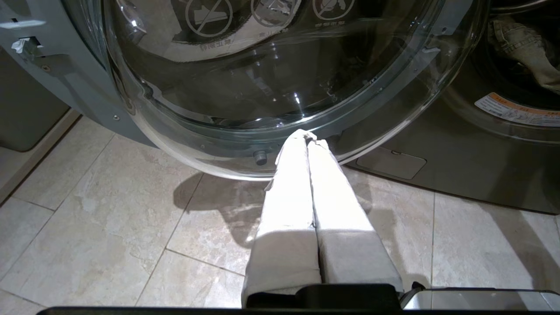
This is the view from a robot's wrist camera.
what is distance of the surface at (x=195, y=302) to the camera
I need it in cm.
66.4
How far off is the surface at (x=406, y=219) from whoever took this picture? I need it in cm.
77.1
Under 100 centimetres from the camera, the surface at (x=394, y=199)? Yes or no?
yes
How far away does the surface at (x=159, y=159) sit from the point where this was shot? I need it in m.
0.848
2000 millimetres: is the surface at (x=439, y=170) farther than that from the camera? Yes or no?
no
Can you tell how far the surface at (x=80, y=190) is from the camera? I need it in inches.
31.3
